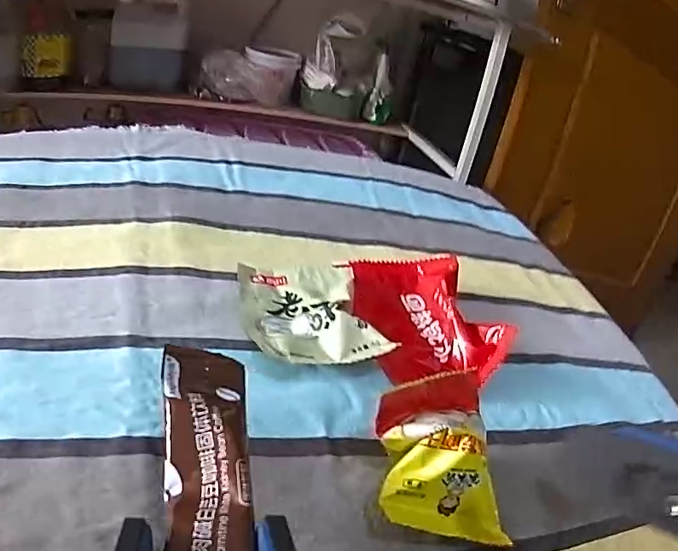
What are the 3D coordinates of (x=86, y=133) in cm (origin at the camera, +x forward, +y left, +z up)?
(37.1, 18.8, 12.1)

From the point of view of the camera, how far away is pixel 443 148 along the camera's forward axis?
3.765 feet

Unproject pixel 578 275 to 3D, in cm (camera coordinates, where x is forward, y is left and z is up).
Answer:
(135.3, -66.8, 3.3)

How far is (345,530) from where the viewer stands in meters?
0.15

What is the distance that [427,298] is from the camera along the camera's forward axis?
0.27 meters

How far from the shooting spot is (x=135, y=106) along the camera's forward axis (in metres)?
1.09

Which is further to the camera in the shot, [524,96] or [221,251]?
[524,96]

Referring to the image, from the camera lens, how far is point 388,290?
27.2 cm

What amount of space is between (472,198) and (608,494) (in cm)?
32.5

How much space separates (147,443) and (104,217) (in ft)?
0.53

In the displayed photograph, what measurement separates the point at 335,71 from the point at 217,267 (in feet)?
3.17

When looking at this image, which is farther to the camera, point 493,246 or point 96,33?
point 96,33

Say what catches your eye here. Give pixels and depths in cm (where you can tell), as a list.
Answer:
- wooden door (634, 68)
- brown sachet wrapper (209, 494): 11.6 cm
- pale green wrapper (306, 313): 24.2 cm
- red wrapper (421, 320): 26.3 cm

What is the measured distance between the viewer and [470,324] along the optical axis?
25.4 centimetres

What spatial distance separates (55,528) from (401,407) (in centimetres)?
11.7

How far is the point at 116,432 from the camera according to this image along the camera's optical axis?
154 mm

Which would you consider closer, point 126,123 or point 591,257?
point 126,123

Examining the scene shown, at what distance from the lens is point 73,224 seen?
25.9 cm
